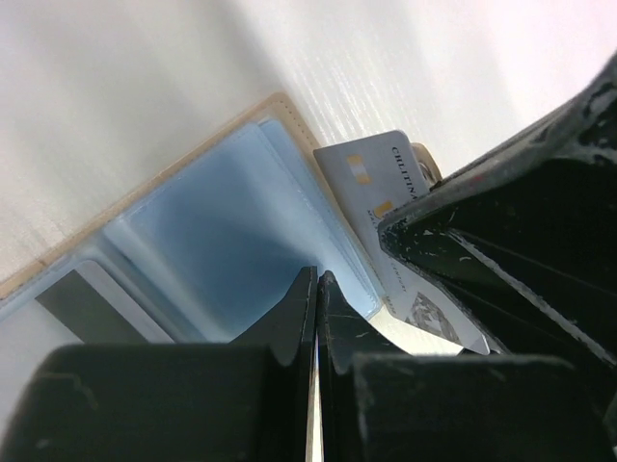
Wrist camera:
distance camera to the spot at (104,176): 120 mm
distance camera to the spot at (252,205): 139 mm
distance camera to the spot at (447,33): 182 mm
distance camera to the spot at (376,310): 170 mm
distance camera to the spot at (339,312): 99 mm
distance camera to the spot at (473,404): 31 mm
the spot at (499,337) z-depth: 99 mm
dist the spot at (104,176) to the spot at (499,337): 127 mm
